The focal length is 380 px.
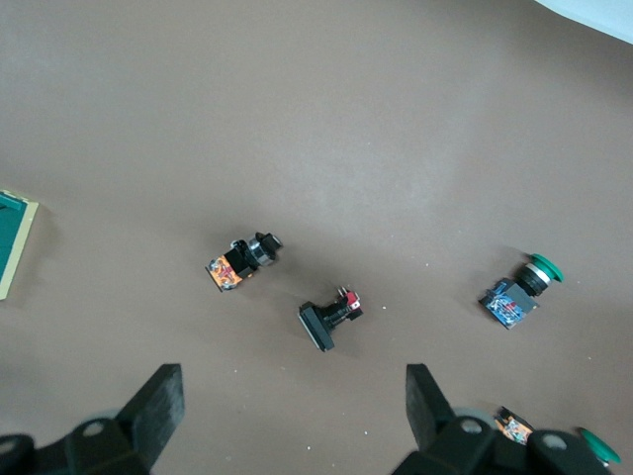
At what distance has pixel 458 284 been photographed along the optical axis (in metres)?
0.415

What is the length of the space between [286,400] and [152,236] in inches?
9.40

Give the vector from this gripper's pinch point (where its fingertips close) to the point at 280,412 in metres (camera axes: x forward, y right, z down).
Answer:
(0.270, -0.033, 0.137)

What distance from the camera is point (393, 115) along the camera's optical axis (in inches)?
16.02

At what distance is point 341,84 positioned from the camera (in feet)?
1.337

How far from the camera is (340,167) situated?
1.356 feet

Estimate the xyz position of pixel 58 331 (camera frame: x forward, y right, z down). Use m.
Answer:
(0.440, -0.303, 0.107)

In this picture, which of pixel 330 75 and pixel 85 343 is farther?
pixel 85 343

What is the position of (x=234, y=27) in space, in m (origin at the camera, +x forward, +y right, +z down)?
(0.409, -0.091, -0.228)

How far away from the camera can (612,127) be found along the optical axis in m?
0.397

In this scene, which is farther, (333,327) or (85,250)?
(85,250)

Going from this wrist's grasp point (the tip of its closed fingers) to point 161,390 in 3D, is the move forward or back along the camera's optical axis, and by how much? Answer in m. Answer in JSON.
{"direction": "back", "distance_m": 0.032}

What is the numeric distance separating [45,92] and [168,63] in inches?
5.66

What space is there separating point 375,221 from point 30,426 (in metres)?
0.471

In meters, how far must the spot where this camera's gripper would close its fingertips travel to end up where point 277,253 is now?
0.264

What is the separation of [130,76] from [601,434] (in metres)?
0.651

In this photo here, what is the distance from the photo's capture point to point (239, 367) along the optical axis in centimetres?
43.3

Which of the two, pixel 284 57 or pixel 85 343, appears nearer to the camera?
pixel 284 57

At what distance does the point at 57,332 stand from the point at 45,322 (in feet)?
0.059

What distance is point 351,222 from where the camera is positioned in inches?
16.38

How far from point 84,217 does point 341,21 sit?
1.170 ft

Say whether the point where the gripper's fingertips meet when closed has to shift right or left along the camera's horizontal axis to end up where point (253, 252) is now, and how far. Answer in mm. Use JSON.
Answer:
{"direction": "left", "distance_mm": 56}

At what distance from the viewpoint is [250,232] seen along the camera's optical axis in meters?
0.422

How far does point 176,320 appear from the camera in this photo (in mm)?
433

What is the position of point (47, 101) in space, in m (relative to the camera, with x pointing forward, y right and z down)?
(0.424, -0.304, -0.154)
